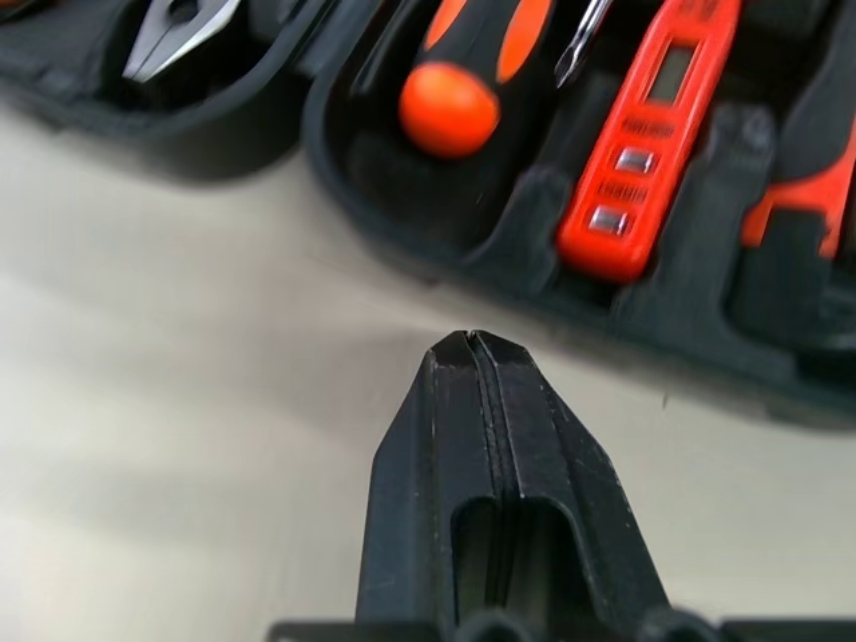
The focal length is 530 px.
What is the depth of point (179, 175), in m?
0.115
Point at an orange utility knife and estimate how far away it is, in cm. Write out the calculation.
Position in the image: (610, 228)
Edges: (610, 116), (692, 148)
Apparent size = sqrt((692 - 610)^2 + (148 - 116)^2) = 88 px
Real size ≈ 1.7 cm
Depth = focal length * real size / apparent size = 530 * 1.7 / 88 = 10.2 cm
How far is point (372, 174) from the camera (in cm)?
10.7
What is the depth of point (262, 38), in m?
0.110
